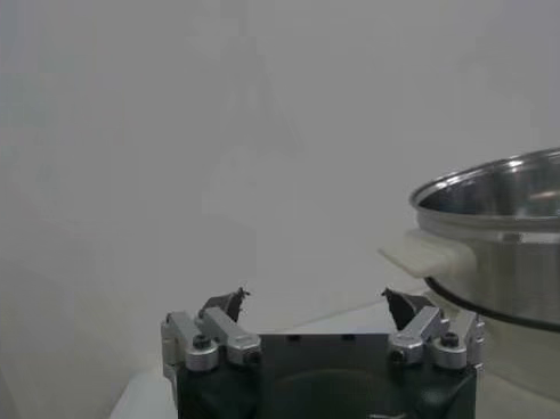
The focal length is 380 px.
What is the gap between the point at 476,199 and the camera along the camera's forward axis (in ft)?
1.318

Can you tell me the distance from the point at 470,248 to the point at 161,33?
1.656 feet

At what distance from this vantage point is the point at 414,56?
1.953 ft

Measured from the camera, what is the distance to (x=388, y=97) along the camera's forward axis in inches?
23.69

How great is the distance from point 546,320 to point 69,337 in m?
0.637

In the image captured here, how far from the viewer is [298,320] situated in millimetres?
645

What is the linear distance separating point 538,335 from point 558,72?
595 mm

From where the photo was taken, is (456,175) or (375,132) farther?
(375,132)

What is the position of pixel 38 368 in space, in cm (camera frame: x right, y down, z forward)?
(-38.1, 25.1, 60.2)

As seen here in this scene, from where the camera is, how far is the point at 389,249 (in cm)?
30.4

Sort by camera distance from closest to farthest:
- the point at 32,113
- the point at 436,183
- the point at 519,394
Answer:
the point at 519,394 → the point at 436,183 → the point at 32,113

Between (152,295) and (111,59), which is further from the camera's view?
(152,295)

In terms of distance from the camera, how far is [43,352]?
59.8cm

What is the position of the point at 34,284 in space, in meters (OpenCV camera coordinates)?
(-0.371, 0.113, 0.578)

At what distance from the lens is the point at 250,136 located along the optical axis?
0.584 meters

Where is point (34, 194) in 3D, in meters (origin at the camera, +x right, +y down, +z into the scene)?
(-0.357, -0.022, 0.557)

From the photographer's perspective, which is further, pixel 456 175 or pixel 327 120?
pixel 327 120

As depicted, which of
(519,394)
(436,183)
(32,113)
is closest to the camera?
(519,394)

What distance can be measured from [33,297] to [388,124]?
2.029 ft

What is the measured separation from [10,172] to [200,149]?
268mm

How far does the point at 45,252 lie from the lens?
57.2 centimetres

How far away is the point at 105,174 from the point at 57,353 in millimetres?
296

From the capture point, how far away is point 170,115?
0.564 metres
